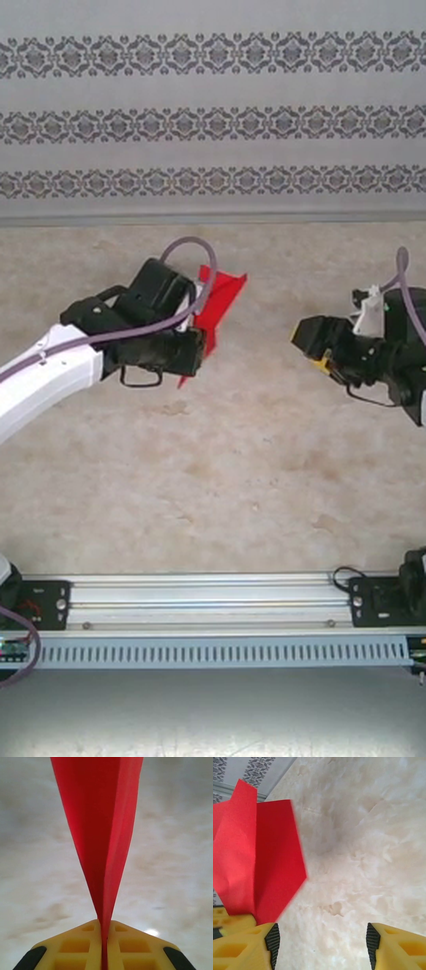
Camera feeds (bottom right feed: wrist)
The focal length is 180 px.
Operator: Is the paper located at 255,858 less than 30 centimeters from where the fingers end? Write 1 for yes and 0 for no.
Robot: 1
